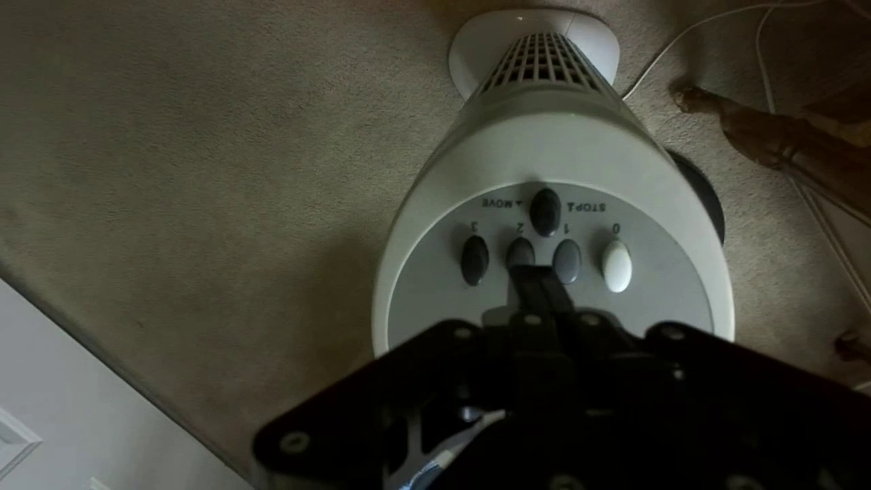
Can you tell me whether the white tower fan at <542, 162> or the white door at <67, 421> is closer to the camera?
The white tower fan is closer to the camera.
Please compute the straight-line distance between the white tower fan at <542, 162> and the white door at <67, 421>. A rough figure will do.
Around 137 centimeters, point to point.
